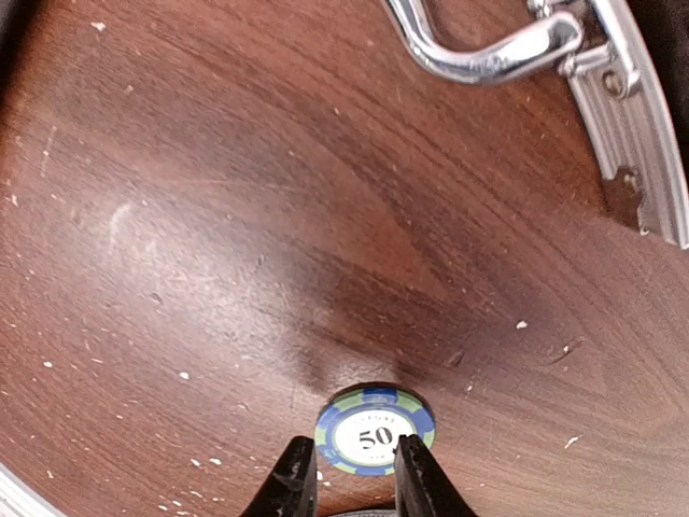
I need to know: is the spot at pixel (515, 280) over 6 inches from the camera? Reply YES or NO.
NO

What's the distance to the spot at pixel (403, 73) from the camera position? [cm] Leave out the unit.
8.2

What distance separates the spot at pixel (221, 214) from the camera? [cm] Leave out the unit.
9.4

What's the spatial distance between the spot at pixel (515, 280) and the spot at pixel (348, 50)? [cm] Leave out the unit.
7.6

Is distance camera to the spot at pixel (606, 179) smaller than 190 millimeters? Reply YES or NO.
YES

